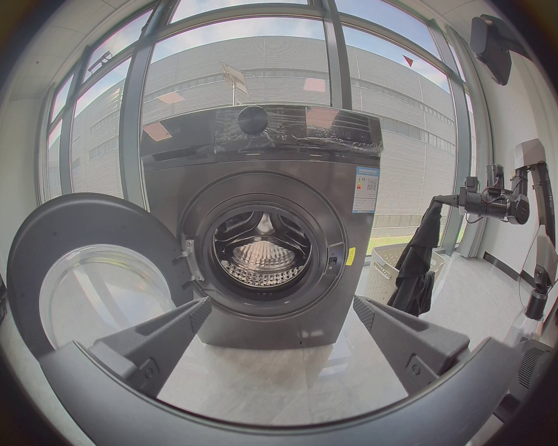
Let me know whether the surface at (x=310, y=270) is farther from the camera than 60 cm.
No.
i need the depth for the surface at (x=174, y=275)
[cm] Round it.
It's roughly 31 cm from the lens.
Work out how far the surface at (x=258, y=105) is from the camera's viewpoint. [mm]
270 mm from the camera.
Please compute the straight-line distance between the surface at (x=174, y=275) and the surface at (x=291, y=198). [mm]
It's about 339 mm.
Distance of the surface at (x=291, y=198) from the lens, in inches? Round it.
The camera is 13 in from the surface at (x=291, y=198).
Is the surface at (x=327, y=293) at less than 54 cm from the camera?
Yes.
